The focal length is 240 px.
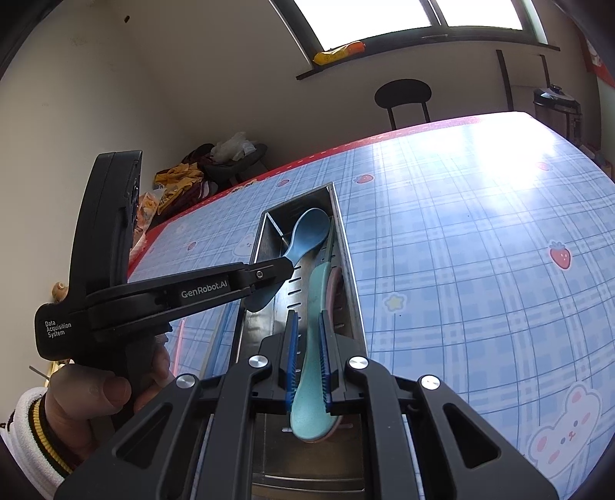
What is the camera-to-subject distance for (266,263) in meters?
0.17

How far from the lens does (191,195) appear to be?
2.870ft

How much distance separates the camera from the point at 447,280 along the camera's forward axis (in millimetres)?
160

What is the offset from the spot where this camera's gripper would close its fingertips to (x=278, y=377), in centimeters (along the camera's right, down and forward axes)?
(-1.1, 0.6, -5.4)

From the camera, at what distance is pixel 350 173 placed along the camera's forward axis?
35.3 centimetres

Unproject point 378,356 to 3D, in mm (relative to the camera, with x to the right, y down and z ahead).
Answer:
(50, 70, 148)

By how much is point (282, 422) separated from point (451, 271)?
17.3cm

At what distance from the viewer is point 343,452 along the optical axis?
0.353ft

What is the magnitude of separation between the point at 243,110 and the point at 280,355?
1312 millimetres

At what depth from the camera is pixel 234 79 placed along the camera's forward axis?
3.079ft

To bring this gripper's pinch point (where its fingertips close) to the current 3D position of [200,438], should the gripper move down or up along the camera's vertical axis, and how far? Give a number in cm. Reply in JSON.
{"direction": "down", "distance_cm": 2.1}

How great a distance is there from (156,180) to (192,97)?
0.54 meters

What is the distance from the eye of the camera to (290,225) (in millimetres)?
289

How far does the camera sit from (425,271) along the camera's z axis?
0.578 feet

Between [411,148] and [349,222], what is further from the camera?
[411,148]

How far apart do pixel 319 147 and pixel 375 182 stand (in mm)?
965

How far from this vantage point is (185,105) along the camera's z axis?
3.449 ft

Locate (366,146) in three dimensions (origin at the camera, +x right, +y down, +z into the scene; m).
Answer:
(0.114, -0.208, 0.405)

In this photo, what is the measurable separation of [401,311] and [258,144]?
1162 millimetres

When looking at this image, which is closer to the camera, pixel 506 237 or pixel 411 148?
pixel 506 237

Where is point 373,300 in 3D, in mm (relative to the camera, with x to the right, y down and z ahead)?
(54, 36, 182)

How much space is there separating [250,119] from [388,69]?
75.6 cm

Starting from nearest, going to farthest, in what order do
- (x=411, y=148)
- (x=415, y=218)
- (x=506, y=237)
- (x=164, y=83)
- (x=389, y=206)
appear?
(x=506, y=237), (x=415, y=218), (x=389, y=206), (x=411, y=148), (x=164, y=83)

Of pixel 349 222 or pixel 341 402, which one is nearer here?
pixel 341 402

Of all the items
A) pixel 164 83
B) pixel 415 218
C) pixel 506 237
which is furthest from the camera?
pixel 164 83

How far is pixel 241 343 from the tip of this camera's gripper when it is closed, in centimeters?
6.4

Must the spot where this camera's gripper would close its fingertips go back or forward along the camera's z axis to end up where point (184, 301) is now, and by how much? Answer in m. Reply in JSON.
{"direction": "back", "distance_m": 0.033}
